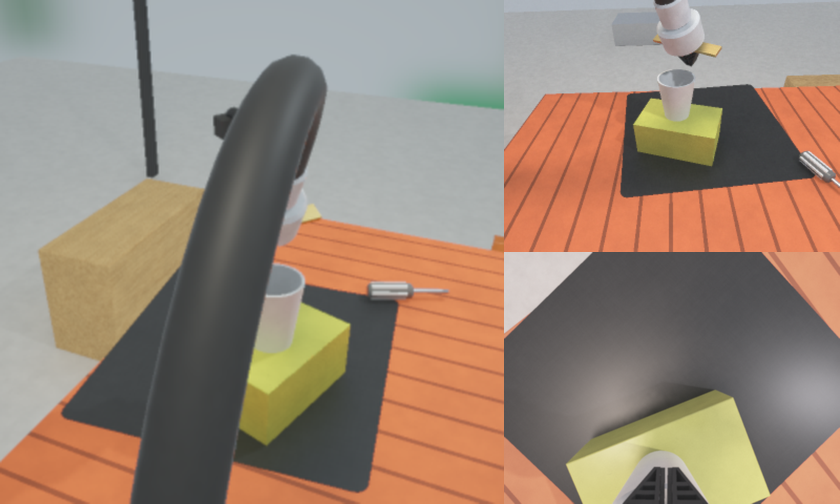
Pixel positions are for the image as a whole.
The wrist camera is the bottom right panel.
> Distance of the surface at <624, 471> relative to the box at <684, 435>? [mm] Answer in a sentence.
From the box at <684, 435> to the surface at <624, 471> it is 62 mm.
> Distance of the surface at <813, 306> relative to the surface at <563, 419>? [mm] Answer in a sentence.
From the surface at <563, 419> to the surface at <813, 306> it is 324 mm.
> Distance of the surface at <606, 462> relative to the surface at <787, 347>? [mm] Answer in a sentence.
From the surface at <787, 347> to the surface at <606, 462> it is 236 mm.
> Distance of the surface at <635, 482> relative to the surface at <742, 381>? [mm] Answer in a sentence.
From the surface at <742, 381> to the surface at <635, 482> it is 188 mm.
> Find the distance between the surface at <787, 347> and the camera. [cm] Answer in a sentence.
The depth of the surface at <787, 347> is 28.9 cm.
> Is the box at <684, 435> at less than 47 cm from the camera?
yes
